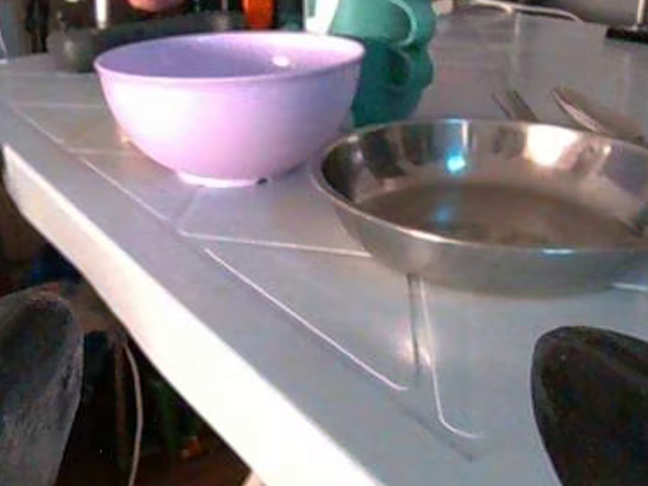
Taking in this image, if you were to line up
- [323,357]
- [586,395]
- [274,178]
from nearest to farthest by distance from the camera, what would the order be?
[586,395] < [323,357] < [274,178]

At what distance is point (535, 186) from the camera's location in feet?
1.150

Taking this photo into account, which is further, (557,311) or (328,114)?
(328,114)

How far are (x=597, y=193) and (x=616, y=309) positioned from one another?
8.9 cm

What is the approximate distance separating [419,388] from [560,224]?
0.136 m

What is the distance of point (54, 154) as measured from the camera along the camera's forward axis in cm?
43.3

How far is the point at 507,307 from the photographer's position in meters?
0.259

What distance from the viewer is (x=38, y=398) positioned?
7.7cm

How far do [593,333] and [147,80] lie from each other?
273 millimetres

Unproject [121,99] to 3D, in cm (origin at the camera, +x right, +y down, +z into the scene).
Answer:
(-10.1, -7.2, 34.7)

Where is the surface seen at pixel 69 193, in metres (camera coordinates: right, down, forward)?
(-0.138, -0.027, 0.373)

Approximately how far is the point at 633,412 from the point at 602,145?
0.966 ft

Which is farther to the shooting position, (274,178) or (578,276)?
(274,178)

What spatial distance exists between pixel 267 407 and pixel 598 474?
0.477 feet

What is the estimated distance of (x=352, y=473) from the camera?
0.614 feet

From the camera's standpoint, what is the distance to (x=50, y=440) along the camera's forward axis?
84 mm

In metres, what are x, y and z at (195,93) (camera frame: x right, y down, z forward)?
(-0.059, -0.068, 0.324)

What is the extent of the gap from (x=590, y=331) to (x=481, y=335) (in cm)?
14.5

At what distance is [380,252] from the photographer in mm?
283

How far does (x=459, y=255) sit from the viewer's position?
0.841ft

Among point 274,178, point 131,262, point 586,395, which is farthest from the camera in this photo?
point 274,178

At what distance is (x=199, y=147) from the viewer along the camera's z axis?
34.7 centimetres
